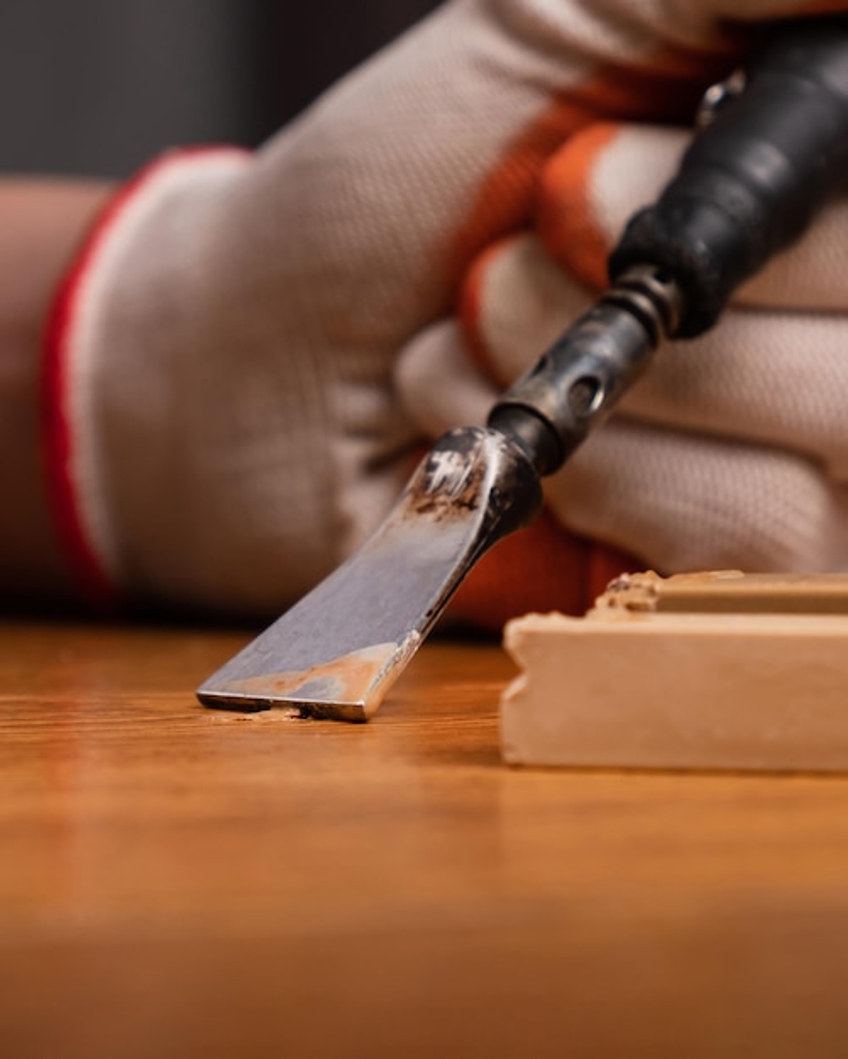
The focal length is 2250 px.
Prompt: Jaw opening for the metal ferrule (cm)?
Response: That'd be about 1.0 cm.

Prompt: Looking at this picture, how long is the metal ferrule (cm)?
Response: Approximately 2.6 cm.

